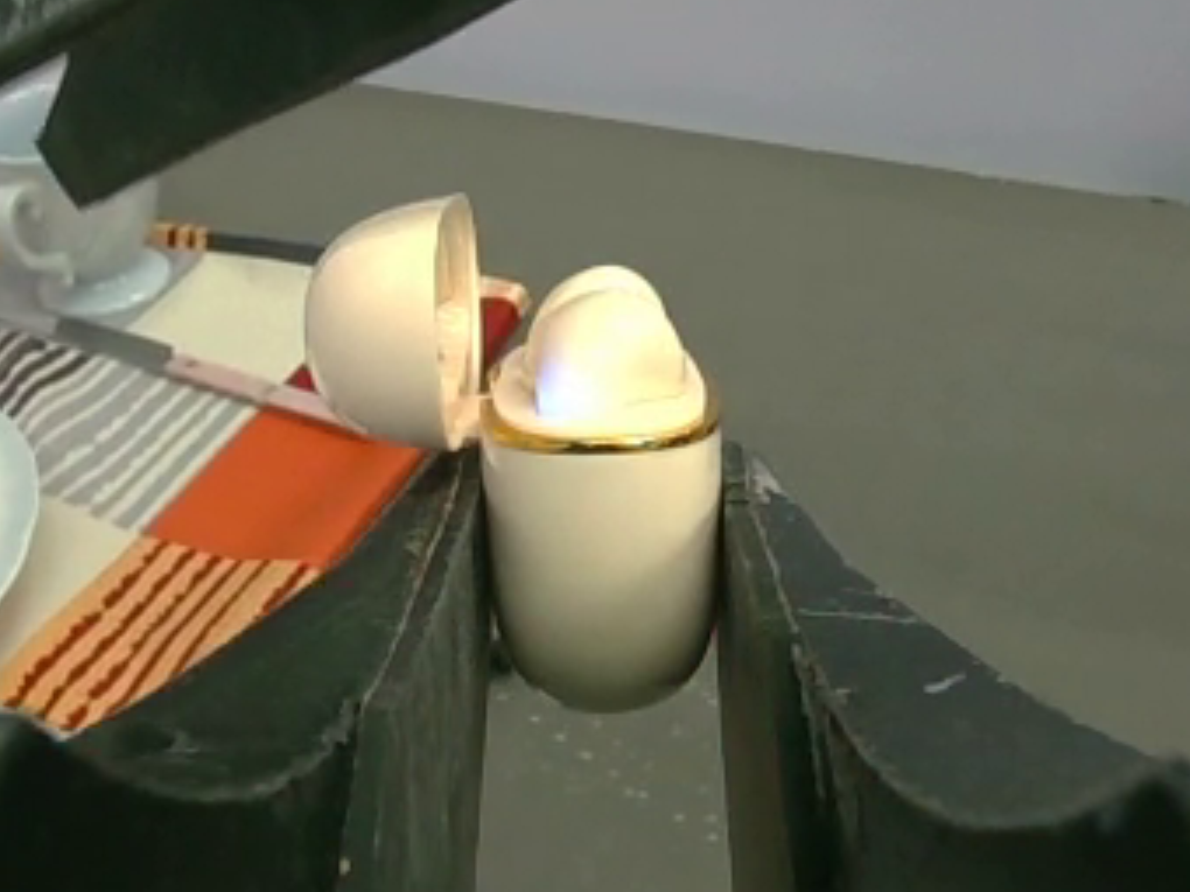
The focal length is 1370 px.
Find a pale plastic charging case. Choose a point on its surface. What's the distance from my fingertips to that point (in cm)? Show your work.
Where the fingertips would meet: at (604, 486), depth ≈ 14.9 cm
Pale plastic charging case: at (603, 515), depth ≈ 11.8 cm
Ahead = object depth - fingertip depth = 11.8 - 14.9 = -3.1 cm
Right of the fingertips ≈ 0.0 cm
Down from the fingertips ≈ -0.1 cm
Straight-line distance = √(ahead² + right² + down²) = √((-3.1)² + 0.0² + (-0.1)²) = 3.1 cm
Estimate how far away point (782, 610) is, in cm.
9.8
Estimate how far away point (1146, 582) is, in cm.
51.2
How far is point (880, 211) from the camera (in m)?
0.741
